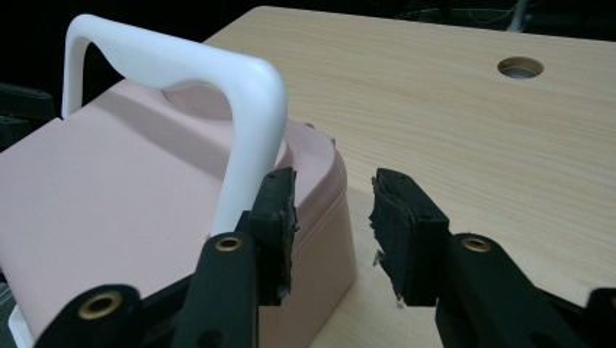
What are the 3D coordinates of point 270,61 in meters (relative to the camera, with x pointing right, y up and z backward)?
(-0.061, 0.188, -0.529)

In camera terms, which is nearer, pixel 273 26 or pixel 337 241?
pixel 337 241

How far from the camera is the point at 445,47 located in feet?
1.504

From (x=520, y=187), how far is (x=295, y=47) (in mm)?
407

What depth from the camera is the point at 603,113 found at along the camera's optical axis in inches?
12.75

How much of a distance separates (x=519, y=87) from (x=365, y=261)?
0.945 ft

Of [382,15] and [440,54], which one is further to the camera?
[382,15]

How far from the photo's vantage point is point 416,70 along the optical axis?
0.435 m

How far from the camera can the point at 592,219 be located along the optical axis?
0.842 ft

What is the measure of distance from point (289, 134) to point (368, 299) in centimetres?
15.5

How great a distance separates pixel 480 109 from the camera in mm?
363

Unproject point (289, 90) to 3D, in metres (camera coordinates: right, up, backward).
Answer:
(-0.026, 0.122, -0.463)

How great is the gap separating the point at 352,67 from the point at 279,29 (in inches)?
8.37

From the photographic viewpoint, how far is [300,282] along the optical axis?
0.185 meters

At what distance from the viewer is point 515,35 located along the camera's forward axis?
44.3cm

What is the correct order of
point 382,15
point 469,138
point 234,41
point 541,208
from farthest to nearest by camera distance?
1. point 382,15
2. point 234,41
3. point 469,138
4. point 541,208

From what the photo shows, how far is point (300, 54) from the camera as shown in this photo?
0.526 m

